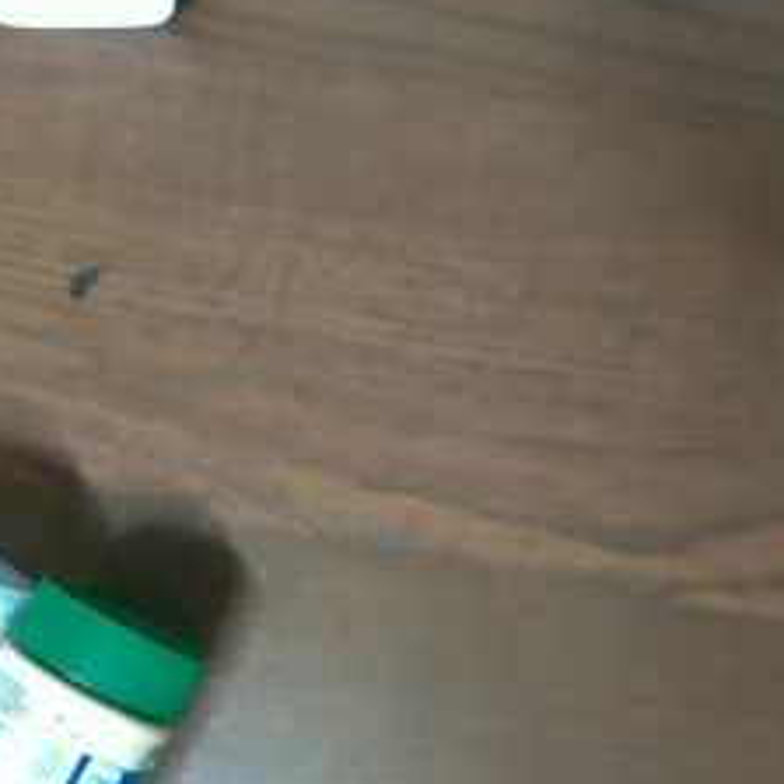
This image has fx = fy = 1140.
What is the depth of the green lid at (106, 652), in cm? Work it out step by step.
True span: about 6.5 cm
Edge pixels: (23, 610), (195, 697)
Span in the image = sqrt((195 - 23)^2 + (697 - 610)^2) = 193 px
Distance from the camera = focal length * true span / span in the image = 1140 * 6.5 / 193 = 38.4 cm
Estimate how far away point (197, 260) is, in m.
0.470
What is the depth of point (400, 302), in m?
0.458
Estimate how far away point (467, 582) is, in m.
0.429
